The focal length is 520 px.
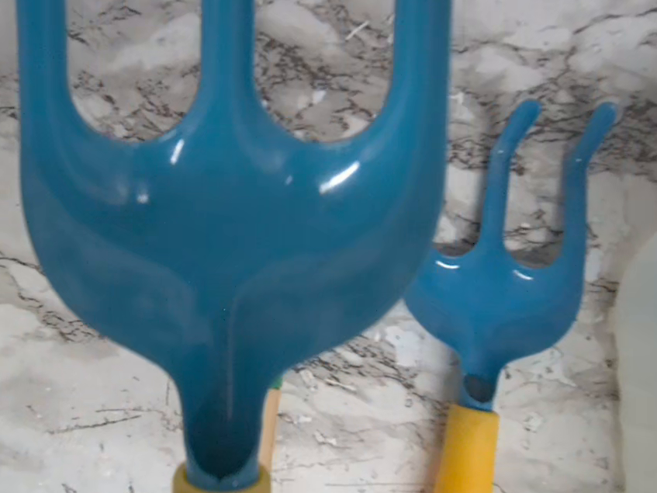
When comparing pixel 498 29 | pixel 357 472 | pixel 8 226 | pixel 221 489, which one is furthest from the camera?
pixel 498 29

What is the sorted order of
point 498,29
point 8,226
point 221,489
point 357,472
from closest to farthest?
point 221,489, point 8,226, point 357,472, point 498,29

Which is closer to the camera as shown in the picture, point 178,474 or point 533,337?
point 178,474

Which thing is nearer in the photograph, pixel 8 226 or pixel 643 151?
pixel 8 226

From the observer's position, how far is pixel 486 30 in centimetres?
24.2

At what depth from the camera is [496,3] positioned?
243 mm

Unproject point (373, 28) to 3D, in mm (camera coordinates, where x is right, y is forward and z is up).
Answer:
(16, 232, 85)

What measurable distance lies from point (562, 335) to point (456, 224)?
56mm

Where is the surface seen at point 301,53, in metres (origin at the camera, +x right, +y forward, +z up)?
(-0.013, 0.225, 0.075)

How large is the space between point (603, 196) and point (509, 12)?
8.1 centimetres

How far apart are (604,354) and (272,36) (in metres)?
0.184

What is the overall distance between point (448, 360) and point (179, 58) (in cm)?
16.2

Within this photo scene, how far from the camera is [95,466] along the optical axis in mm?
195

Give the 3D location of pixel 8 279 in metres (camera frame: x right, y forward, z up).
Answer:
(-0.132, 0.192, -0.013)

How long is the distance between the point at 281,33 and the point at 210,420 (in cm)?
17.9

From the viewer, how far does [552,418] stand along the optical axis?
9.37 inches

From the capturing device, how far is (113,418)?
0.198 metres

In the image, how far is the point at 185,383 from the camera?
0.272 feet

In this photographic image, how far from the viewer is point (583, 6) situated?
0.251 meters

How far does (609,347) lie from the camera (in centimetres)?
24.4

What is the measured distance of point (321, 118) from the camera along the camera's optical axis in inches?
8.85

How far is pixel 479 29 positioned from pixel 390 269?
7.34 inches
